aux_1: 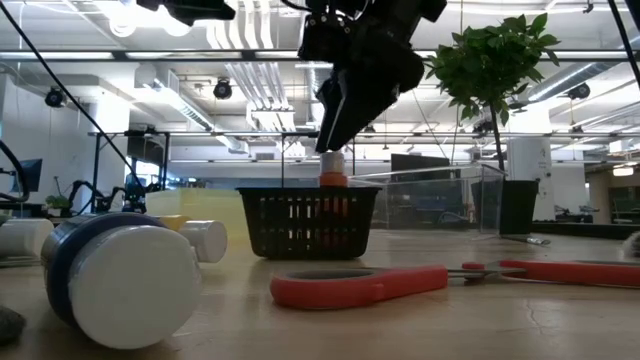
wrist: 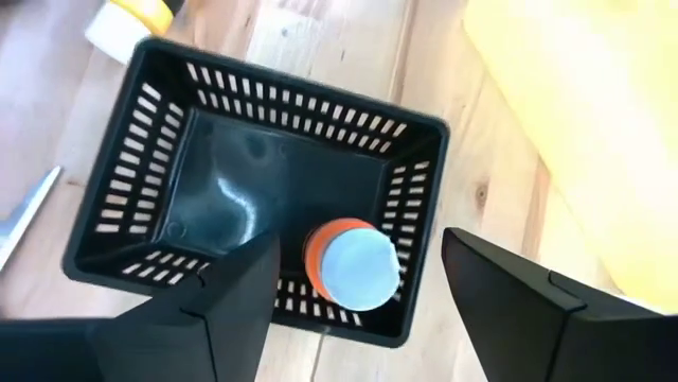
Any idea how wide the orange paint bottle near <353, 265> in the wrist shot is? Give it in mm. approximately 28 mm
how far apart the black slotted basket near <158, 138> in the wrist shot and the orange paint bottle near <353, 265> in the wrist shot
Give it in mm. approximately 134 mm
